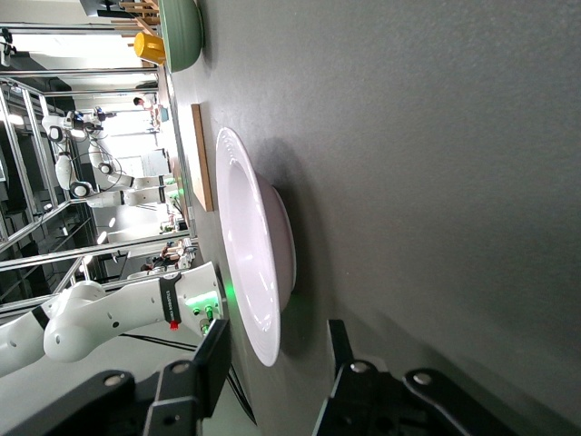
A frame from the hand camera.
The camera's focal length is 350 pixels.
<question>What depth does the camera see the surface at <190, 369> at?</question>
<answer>About 0.116 meters.</answer>
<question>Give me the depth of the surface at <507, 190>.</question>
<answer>About 0.102 meters.</answer>
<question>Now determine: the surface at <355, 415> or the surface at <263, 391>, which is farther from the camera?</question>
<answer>The surface at <263, 391>.</answer>
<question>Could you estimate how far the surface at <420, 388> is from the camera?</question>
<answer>About 0.103 meters.</answer>
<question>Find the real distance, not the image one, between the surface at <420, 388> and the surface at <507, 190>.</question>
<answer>About 0.063 meters.</answer>
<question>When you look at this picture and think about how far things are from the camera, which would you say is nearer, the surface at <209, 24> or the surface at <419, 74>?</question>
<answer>The surface at <419, 74>.</answer>
